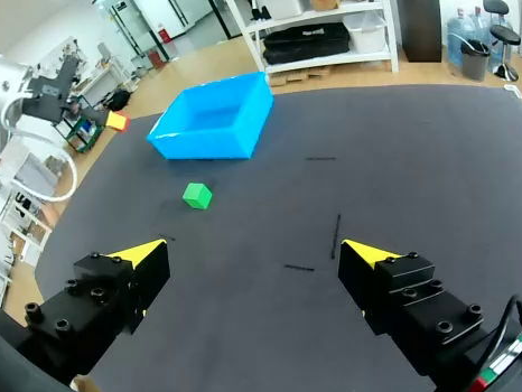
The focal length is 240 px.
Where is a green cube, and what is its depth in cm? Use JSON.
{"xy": [196, 195], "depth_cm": 35.4}
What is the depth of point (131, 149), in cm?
61.3
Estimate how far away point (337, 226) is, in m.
0.27
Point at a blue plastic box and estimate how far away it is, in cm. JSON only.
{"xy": [215, 119], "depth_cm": 53.1}
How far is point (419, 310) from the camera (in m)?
0.05
